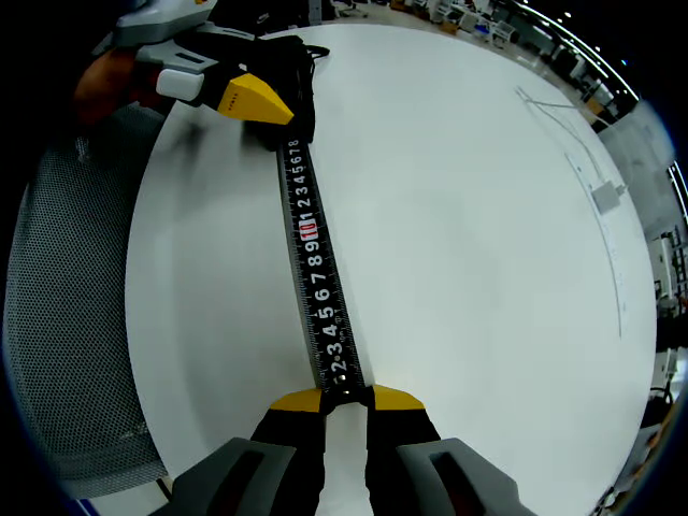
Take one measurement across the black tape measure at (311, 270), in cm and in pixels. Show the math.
Actual size ≈ 2.4 cm
Edge pixels: (293, 275), (335, 265)
Size in the image = √((335 - 293)² + (275 - 265)²) = 43 px
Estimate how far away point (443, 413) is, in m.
0.122
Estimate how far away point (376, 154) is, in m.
0.159
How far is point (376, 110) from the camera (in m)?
0.171
